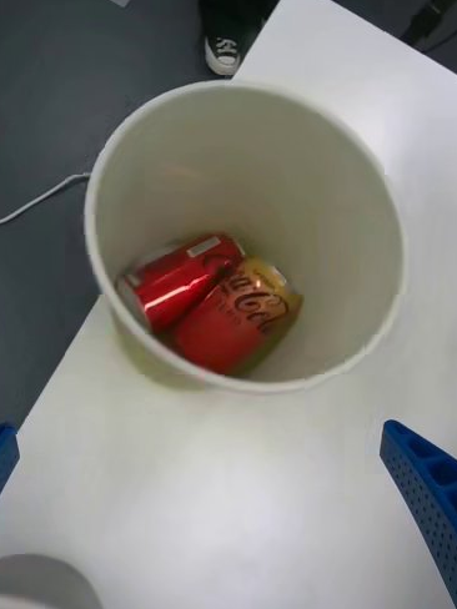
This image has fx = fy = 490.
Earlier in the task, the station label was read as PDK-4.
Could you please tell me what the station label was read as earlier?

The station label was read as PDK-4.

Please report the distance between the lens and the point at column 342, row 196. Round it.

About 37 cm

Give the depth of the can at column 240, row 316 relative to the camera. Round it.

About 42 cm

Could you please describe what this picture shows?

Two red soda cans lie inside a round, pale container on a white table, with blue gripper fingers visible at the left and right edges.

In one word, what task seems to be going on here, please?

Sorting

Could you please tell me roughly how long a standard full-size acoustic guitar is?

A standard full-size acoustic guitar is roughly one metre long.

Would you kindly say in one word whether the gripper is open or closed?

Open

